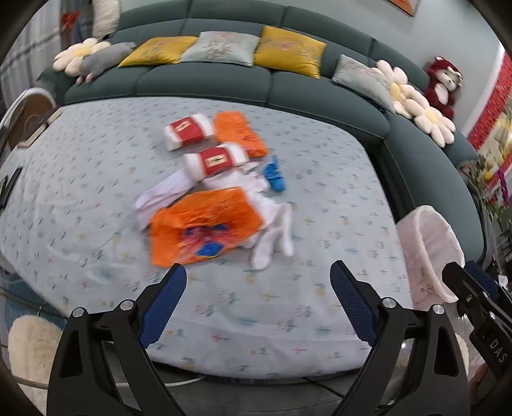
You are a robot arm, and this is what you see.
Which of the orange plastic bag at (x=208, y=223) and the small blue scrap at (x=271, y=171) is at the greater distance from the camera?
small blue scrap
What's the orange plastic bag at (x=208, y=223)'s width? Answer in inches. Number only.
3.5
